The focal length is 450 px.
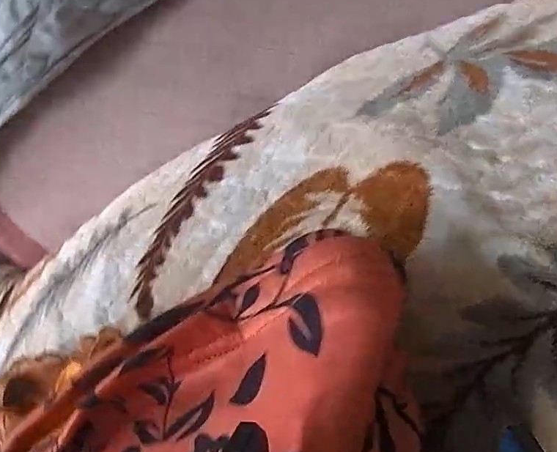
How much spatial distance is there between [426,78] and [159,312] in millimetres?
230

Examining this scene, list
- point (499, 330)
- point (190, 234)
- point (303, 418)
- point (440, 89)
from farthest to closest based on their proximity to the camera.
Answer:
point (190, 234) → point (440, 89) → point (499, 330) → point (303, 418)

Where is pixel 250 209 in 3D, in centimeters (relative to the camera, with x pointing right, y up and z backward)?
(-1.8, 1.0, -28.4)

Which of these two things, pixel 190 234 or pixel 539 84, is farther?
pixel 190 234

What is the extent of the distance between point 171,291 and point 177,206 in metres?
0.09

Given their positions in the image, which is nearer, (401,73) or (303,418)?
(303,418)

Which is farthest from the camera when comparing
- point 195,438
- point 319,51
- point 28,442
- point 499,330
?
point 319,51

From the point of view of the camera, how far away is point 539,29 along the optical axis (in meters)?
0.26

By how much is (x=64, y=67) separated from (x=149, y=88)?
8.6cm

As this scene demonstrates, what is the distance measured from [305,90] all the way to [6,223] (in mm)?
399

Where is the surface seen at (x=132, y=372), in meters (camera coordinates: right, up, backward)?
(-0.069, -0.063, -0.191)

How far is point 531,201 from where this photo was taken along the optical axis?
0.17 m

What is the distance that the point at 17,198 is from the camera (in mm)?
474

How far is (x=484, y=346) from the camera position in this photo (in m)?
0.15

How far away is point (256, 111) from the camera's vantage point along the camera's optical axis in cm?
41.5

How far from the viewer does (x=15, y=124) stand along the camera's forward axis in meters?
0.42

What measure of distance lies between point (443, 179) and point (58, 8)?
325 millimetres

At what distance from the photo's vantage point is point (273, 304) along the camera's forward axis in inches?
6.59

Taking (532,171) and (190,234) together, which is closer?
(532,171)

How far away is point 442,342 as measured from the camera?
0.16 meters

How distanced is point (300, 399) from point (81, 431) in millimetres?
131

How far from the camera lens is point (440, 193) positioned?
0.20 metres

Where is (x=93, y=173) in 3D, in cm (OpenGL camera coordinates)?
(-20.0, 6.2, -45.4)
